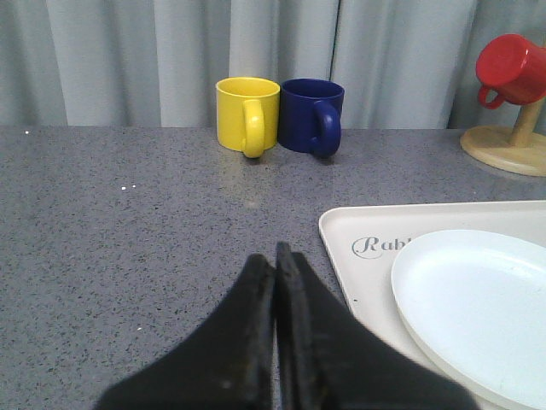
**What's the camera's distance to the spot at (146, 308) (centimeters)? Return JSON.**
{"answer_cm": 32.8}

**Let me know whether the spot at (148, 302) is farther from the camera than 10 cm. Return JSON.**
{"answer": true}

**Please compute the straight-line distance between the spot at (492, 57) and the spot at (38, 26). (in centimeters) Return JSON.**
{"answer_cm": 60.0}

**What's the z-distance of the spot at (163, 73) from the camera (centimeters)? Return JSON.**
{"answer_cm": 59.7}

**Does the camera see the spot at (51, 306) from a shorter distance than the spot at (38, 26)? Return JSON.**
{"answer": true}

